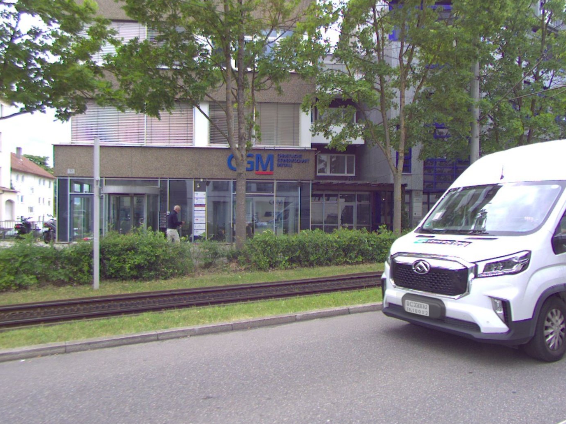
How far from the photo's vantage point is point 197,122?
704 inches

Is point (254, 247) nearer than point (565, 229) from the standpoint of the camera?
No

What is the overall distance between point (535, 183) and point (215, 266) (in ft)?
24.8

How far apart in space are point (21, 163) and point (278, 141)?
51.6 metres

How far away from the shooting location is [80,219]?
18666mm

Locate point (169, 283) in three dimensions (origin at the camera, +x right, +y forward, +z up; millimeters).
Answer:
(-2517, 8846, -1529)

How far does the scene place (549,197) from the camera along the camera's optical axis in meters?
5.82

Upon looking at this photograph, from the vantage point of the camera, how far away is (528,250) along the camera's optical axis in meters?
4.78

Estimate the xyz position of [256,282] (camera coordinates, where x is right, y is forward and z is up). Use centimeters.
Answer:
(-64, 928, -156)

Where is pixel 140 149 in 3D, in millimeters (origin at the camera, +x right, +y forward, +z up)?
(-6247, 17424, 2614)

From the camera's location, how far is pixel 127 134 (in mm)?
17477

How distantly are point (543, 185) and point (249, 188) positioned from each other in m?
13.4

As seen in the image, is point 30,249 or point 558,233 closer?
point 558,233

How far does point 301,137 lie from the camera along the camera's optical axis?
18428mm

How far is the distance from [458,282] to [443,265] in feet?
0.86

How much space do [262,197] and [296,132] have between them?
3263 mm

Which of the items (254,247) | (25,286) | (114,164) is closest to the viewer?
(25,286)

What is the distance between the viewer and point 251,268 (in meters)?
10.8

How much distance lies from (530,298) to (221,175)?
14.7 meters

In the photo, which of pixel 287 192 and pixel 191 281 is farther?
pixel 287 192

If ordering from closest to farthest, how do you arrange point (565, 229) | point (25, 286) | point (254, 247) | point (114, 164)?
point (565, 229) → point (25, 286) → point (254, 247) → point (114, 164)

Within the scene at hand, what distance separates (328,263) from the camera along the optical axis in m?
12.1

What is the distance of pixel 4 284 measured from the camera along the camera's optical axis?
25.9 ft
